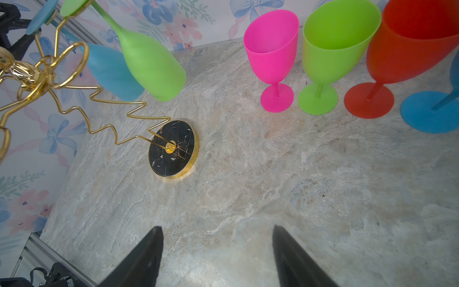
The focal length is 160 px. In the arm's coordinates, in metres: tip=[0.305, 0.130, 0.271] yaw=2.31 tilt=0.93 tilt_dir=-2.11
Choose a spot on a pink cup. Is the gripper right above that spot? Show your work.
Pink cup: pixel (271, 33)
Going straight down, the gripper lands at: (263, 222)
Gap right in the image ≈ 0.064 m
Gap up in the image ≈ 0.285 m
Image right, in the arm's axes = (cos(yaw), sin(yaw)) = (cos(2.31), sin(2.31)) = (-0.674, 0.739)
Image up, in the arm's axes = (-sin(yaw), cos(yaw)) = (-0.739, -0.674)
Move = gap right × image right + gap up × image up = 0.064 × (-0.674, 0.739) + 0.285 × (-0.739, -0.674) = (-0.254, -0.145) m
Goal = tip + move = (0.305, 0.130) + (-0.254, -0.145) = (0.051, -0.015) m
Length of the move = √((-0.254)² + (-0.145)²) = 0.292 m
Lined up (within 0.02 m)? 0.292 ≥ 0.02, so no
